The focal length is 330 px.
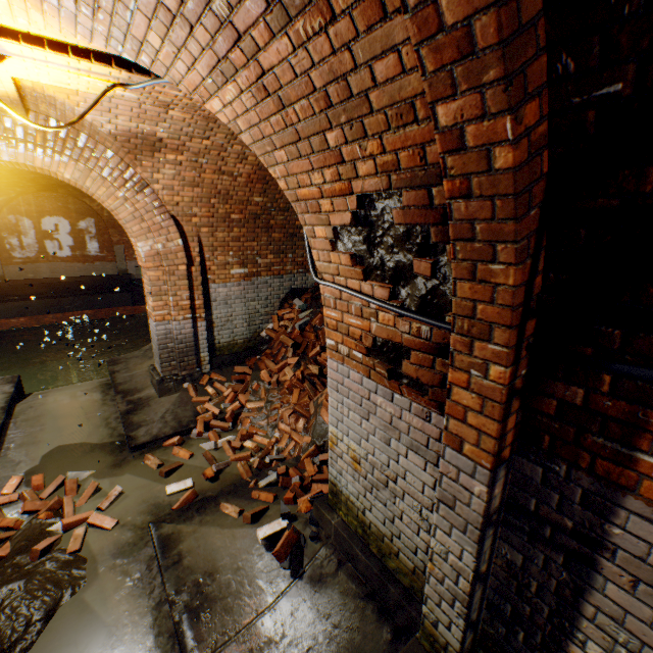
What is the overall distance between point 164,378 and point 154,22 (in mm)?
5597

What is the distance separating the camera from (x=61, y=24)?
2348 millimetres

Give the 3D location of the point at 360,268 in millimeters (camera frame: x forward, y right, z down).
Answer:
(2156, 226, -381)

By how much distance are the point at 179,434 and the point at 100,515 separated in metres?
1.67

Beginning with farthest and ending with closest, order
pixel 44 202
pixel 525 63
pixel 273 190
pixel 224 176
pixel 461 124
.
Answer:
pixel 44 202
pixel 273 190
pixel 224 176
pixel 461 124
pixel 525 63

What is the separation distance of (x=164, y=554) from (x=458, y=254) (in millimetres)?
3990

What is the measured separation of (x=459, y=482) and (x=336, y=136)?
6.43ft

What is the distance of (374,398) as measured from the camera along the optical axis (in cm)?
245

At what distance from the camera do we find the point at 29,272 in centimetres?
1596

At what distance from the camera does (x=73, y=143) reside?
4.70m

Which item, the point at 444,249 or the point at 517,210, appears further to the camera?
the point at 444,249

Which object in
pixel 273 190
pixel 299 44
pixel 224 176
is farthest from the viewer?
pixel 273 190

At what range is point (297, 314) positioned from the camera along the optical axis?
6695 millimetres

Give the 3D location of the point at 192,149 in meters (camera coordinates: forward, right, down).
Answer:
(4.97, -2.04, -2.70)

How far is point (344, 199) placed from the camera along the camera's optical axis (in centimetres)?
206

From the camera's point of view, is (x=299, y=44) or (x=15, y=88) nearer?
(x=299, y=44)

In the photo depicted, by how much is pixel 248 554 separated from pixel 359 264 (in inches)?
122

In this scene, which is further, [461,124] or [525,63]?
[461,124]

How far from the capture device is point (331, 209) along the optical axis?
2.22 metres

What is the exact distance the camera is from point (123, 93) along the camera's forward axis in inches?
138

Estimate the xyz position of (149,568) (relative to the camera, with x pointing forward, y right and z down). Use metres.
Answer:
(3.35, -1.81, 2.48)

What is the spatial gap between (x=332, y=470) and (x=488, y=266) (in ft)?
8.32

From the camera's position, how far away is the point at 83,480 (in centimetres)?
451
